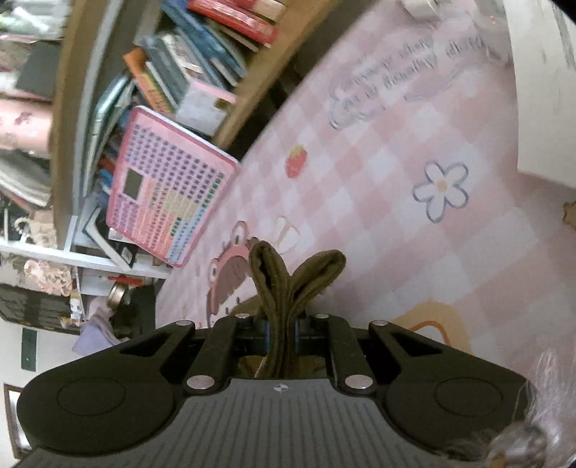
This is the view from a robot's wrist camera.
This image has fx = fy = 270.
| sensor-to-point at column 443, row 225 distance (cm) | 14.9 |
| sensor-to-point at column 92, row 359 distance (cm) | 5.4 |
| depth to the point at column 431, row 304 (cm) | 14.7 |
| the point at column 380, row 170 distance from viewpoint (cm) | 19.8 |
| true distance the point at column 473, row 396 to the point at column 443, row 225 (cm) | 12.9 |
